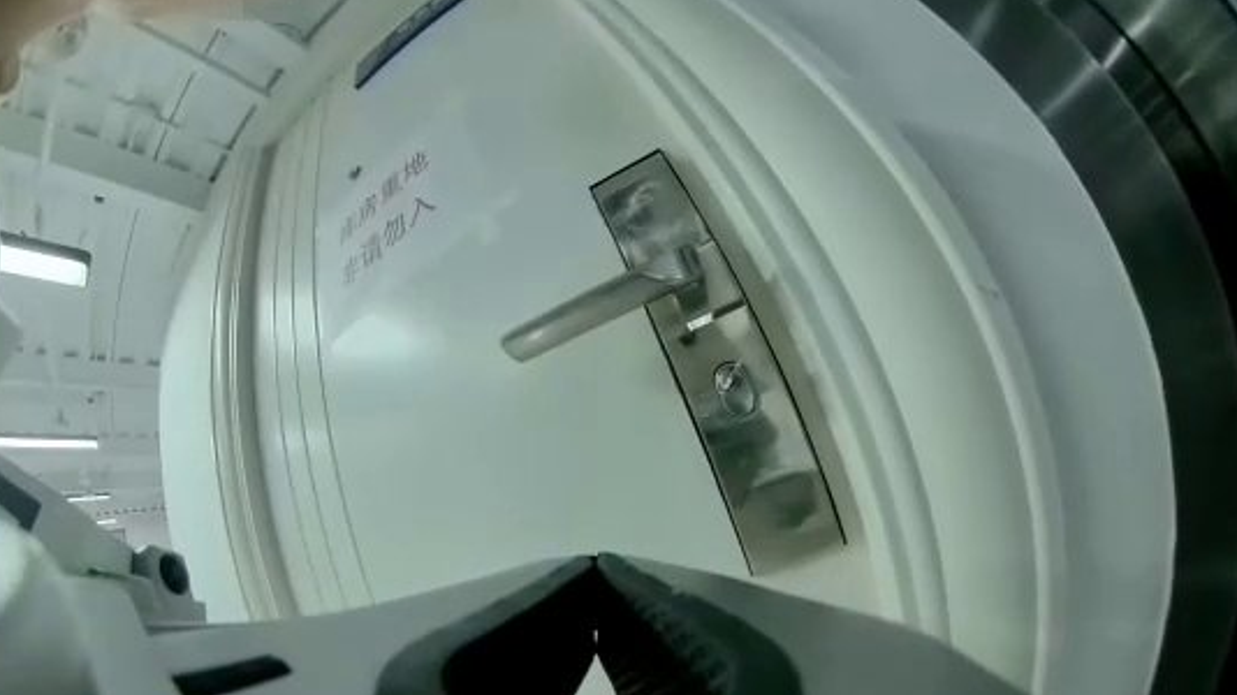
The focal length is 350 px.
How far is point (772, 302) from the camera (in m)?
0.221
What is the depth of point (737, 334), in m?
0.223
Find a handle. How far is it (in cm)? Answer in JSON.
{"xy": [672, 272], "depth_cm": 19.1}
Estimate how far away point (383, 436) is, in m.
0.356
